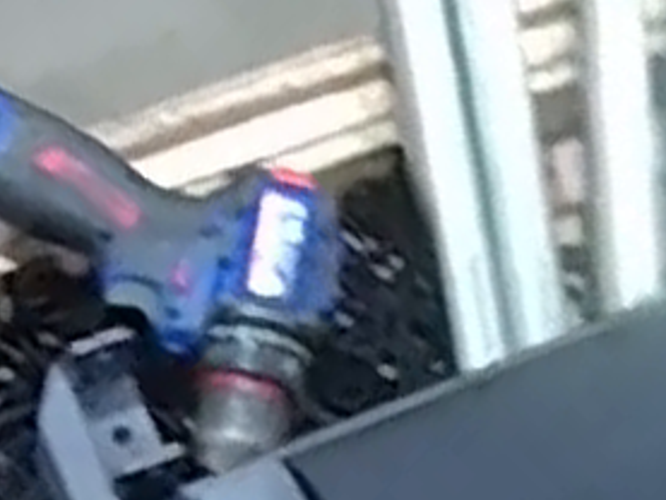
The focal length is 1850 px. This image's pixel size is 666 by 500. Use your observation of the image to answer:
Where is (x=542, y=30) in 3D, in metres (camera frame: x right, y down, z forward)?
(0.102, -0.109, 0.931)

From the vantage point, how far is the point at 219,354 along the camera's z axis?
2.663 ft

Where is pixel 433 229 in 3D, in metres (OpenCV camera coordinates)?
(0.047, -0.010, 0.879)

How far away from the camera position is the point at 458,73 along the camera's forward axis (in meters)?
0.894

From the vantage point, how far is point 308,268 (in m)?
0.815

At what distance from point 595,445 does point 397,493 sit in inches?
2.43

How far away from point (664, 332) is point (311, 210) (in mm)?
291

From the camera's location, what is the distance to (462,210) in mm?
887

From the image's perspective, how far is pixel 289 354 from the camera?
2.675 ft

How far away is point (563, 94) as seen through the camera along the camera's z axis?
941mm

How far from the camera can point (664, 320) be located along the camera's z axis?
21.73 inches

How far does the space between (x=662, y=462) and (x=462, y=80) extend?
1.251 feet

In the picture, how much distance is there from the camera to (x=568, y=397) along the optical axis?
53.8cm

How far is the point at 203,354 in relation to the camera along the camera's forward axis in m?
0.811

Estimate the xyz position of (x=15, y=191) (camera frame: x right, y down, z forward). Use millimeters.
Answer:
(-139, -26, 802)

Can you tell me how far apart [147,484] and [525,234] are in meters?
0.416
